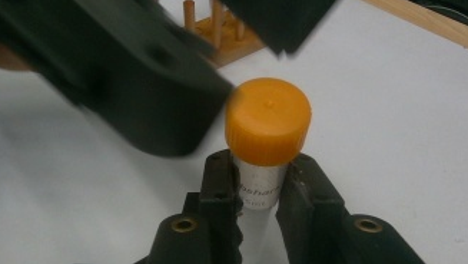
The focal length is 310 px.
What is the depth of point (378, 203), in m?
0.233
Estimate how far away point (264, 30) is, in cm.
9.2
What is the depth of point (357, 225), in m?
0.070
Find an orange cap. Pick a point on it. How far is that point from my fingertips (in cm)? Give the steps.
Where the fingertips would meet: pixel (251, 178), depth: about 11.2 cm
Orange cap: pixel (268, 114), depth: about 5.9 cm
Forward = object depth - fingertip depth = 5.9 - 11.2 = -5.3 cm
Right of the fingertips: about -0.1 cm
Down from the fingertips: about -1.5 cm
Straight-line distance = sqrt(forward^2 + right^2 + down^2) = sqrt((-5.3)^2 + (-0.1)^2 + (-1.5)^2) = 5.5 cm
